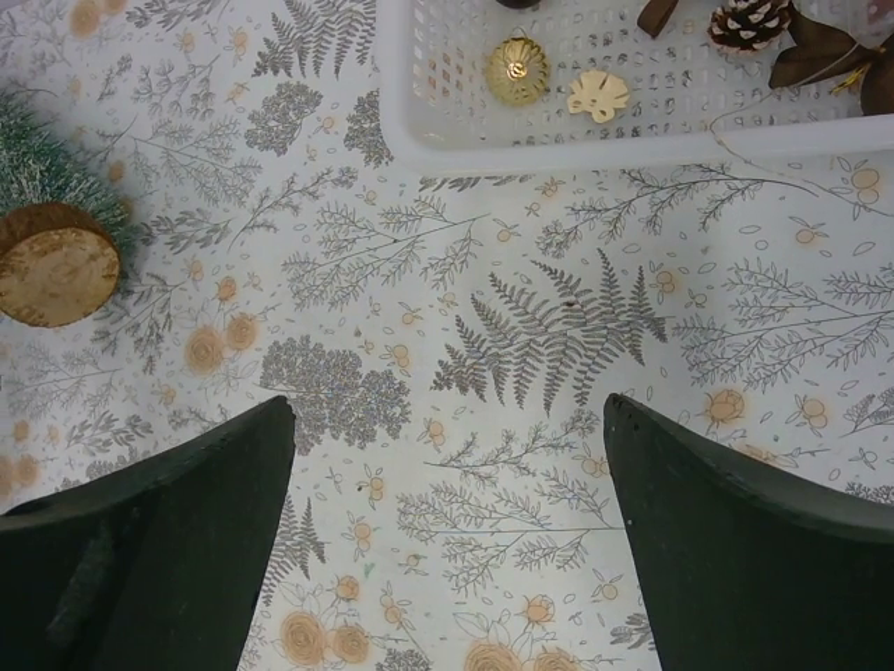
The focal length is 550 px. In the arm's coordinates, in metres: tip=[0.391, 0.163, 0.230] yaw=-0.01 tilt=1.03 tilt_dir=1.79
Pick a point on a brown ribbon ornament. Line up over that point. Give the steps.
Brown ribbon ornament: at (824, 52)
Going straight down, the gripper lands at: (572, 406)
Gap right in the image ≈ 0.145 m
Gap up in the image ≈ 0.187 m
Image right, in the arm's axes = (cos(yaw), sin(yaw)) = (cos(-0.01), sin(-0.01)) = (1.000, -0.010)
Image up, in the arm's axes = (-sin(yaw), cos(yaw)) = (0.010, 1.000)
Move = gap right × image right + gap up × image up = 0.145 × (1.000, -0.010) + 0.187 × (0.010, 1.000) = (0.147, 0.186) m
Target = tip + move = (0.391, 0.163) + (0.147, 0.186) = (0.538, 0.349) m
Length of the move = √(0.147² + 0.186²) = 0.237 m
Lined up already (within 0.02 m)? 0.237 ≥ 0.02, so no
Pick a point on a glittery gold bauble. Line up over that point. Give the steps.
Glittery gold bauble: at (517, 73)
Going straight down, the gripper lands at: (572, 406)
Gap right in the image ≈ -0.020 m
Gap up in the image ≈ 0.205 m
Image right, in the arm's axes = (cos(yaw), sin(yaw)) = (cos(-0.01), sin(-0.01)) = (1.000, -0.010)
Image up, in the arm's axes = (-sin(yaw), cos(yaw)) = (0.010, 1.000)
Move = gap right × image right + gap up × image up = -0.020 × (1.000, -0.010) + 0.205 × (0.010, 1.000) = (-0.018, 0.205) m
Target = tip + move = (0.391, 0.163) + (-0.018, 0.205) = (0.373, 0.368) m
Length of the move = √((-0.018)² + 0.205²) = 0.206 m
Lined up already (within 0.02 m)? 0.206 ≥ 0.02, so no
